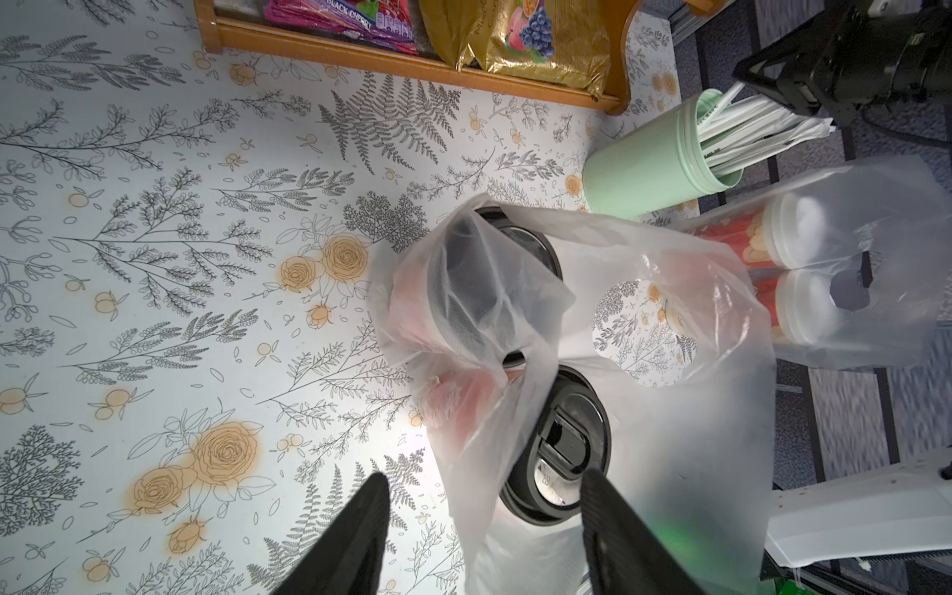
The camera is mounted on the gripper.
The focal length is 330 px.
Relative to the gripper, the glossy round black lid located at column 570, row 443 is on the right.
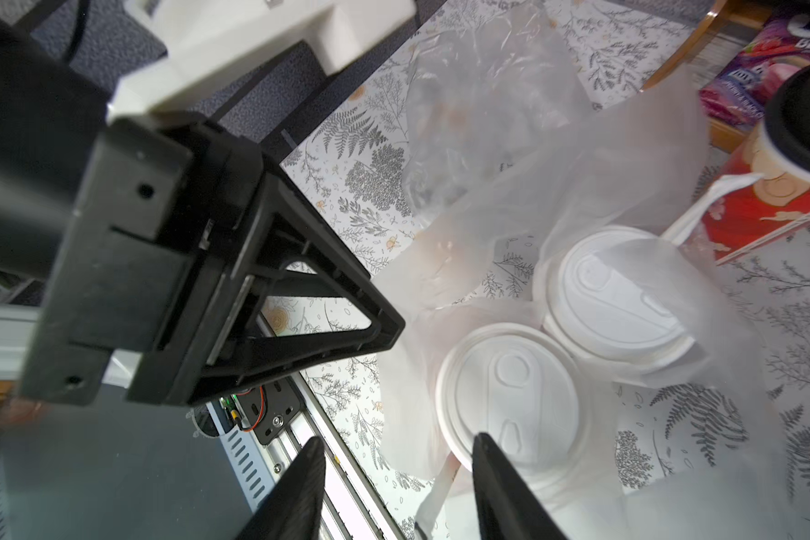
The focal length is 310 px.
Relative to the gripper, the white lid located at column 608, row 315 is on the right.
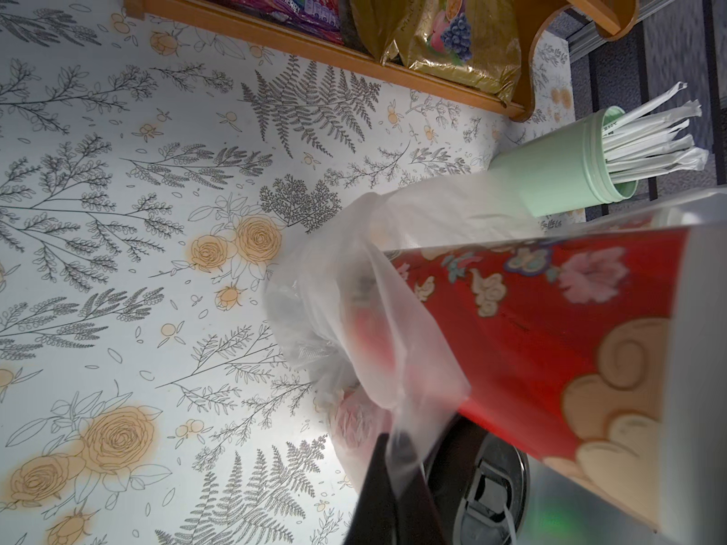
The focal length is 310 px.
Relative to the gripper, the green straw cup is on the right.
